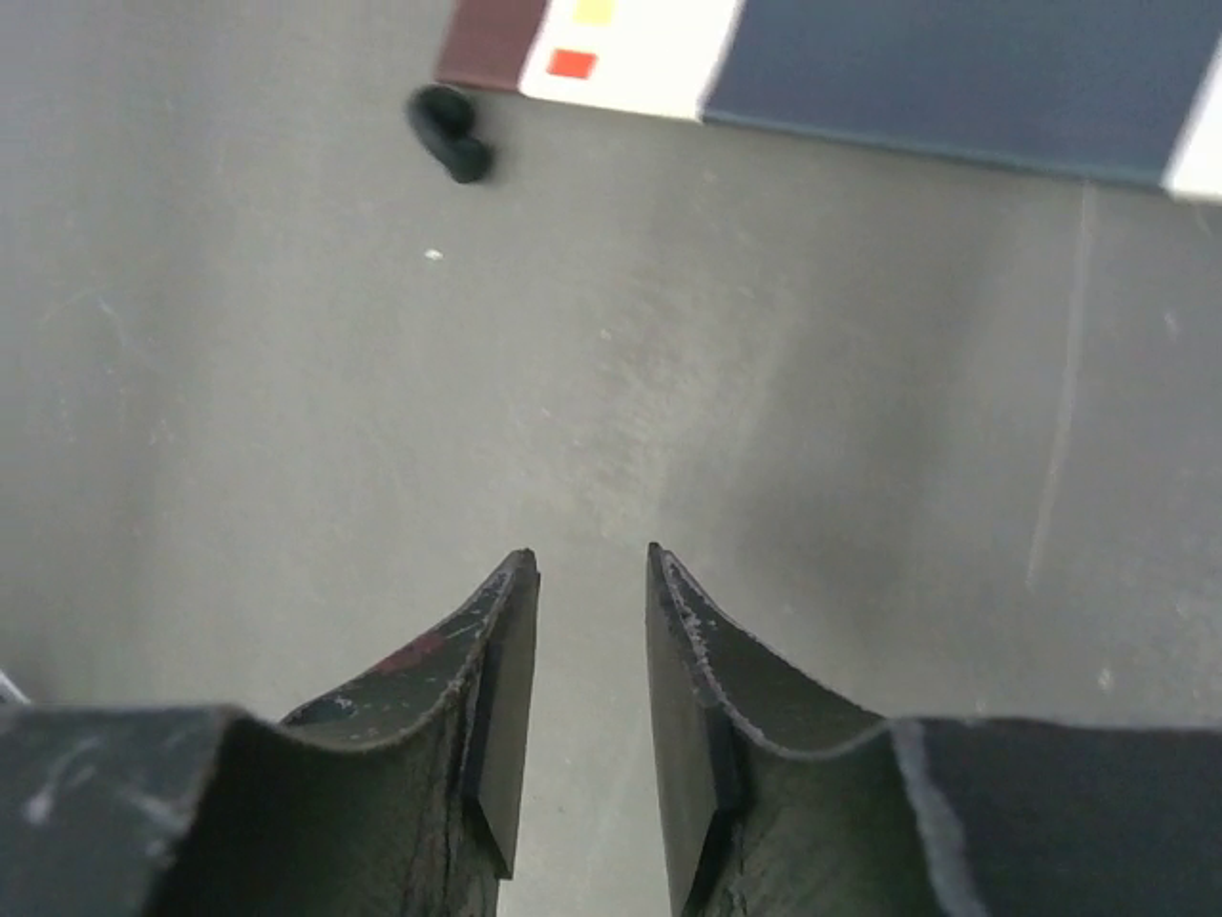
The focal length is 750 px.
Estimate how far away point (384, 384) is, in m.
0.233
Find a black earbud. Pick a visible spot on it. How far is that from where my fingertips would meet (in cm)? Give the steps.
Where the fingertips would meet: pixel (592, 566), depth ≈ 14.9 cm
Black earbud: pixel (440, 109), depth ≈ 20.0 cm
Forward = object depth - fingertip depth = 20.0 - 14.9 = 5.1 cm
Right of the fingertips ≈ -4.2 cm
Down from the fingertips ≈ -11.5 cm
Straight-line distance = √(forward² + right² + down²) = √(5.1² + (-4.2)² + (-11.5)²) = 13.3 cm
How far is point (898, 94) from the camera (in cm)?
15.1
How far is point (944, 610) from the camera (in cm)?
15.8
